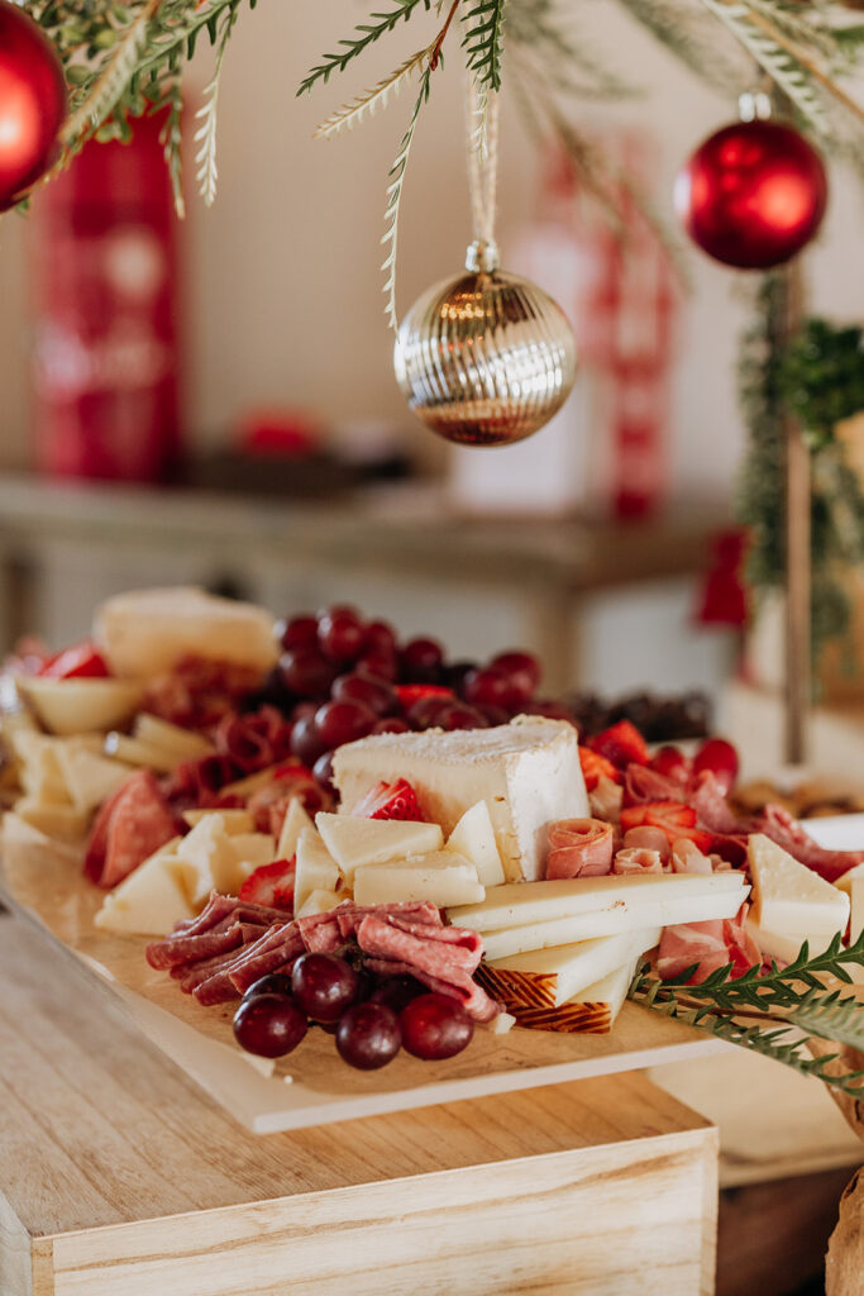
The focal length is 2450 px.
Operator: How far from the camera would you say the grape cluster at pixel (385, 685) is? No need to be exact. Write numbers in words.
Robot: ninety-one centimetres
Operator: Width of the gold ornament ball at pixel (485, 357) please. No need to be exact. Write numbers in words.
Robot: six centimetres
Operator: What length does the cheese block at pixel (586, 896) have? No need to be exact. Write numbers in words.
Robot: nine centimetres
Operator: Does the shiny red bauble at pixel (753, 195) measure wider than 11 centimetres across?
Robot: nope
